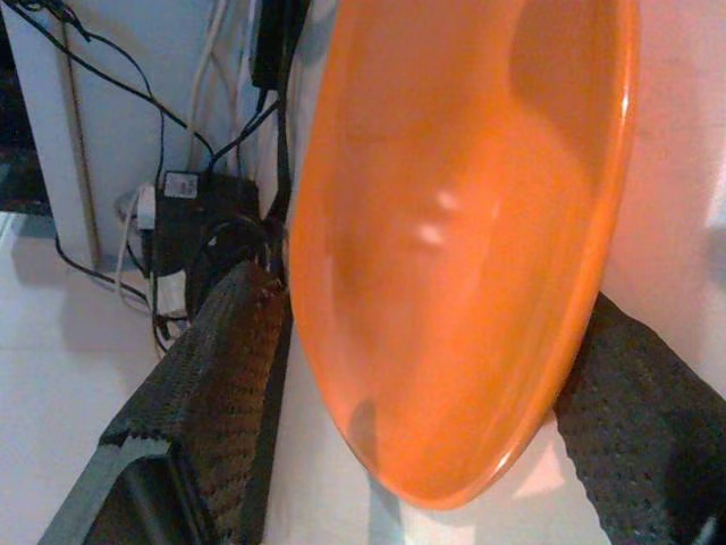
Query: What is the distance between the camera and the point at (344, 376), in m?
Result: About 0.191 m.
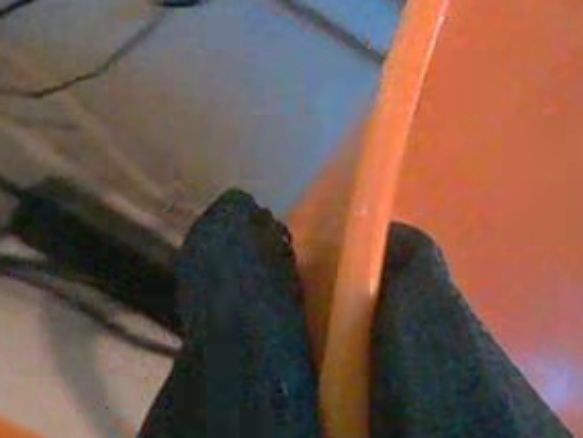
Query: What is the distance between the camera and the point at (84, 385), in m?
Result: About 0.372 m.
